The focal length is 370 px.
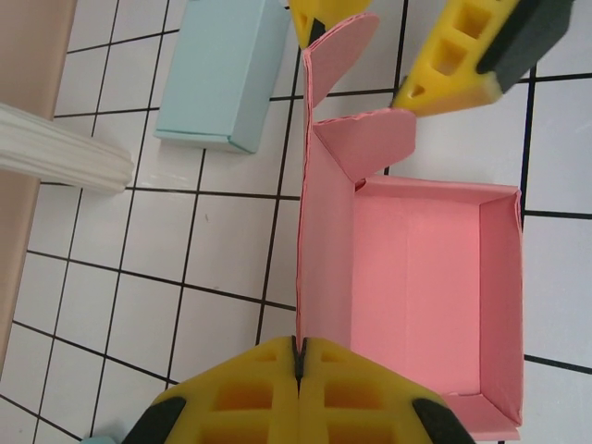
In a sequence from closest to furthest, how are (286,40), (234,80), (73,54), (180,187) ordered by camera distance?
(234,80), (286,40), (180,187), (73,54)

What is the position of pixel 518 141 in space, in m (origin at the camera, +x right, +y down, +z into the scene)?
(0.165, -0.061, 0.266)

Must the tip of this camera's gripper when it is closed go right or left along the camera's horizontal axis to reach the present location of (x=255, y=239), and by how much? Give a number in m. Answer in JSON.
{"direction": "left", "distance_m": 0.039}

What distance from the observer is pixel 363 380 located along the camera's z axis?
7.0 centimetres

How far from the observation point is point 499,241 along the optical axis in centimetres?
24.2

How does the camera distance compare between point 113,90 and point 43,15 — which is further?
point 43,15

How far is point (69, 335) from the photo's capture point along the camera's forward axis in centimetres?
45.5

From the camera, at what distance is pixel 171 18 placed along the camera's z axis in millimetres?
453

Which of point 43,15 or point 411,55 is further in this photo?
point 43,15

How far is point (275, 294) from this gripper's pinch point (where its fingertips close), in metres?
0.246

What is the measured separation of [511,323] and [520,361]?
2.3 cm

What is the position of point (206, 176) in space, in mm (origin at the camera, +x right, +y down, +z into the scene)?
(-94, -51, 392)

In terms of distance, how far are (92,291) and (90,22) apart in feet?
1.279

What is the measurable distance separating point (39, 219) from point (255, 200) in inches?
14.21

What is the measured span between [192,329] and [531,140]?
34.1cm

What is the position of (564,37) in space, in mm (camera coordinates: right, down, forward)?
(195, -135, 262)

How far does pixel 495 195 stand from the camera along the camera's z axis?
0.243m

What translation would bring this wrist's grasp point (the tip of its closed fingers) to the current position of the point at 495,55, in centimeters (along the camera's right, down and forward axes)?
(6.1, -8.6, 1.8)

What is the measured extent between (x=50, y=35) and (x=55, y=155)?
31.8 centimetres

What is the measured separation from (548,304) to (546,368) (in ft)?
0.138

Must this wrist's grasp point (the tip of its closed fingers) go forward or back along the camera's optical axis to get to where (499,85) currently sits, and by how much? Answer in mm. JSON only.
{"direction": "forward", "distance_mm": 34}

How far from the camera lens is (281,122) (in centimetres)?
36.0

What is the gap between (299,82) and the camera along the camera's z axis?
1.172 feet

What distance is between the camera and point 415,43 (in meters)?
0.311

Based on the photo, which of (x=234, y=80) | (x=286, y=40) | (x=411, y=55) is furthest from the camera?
(x=286, y=40)

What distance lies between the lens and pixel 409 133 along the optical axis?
0.162 meters

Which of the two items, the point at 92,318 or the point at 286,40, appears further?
the point at 92,318
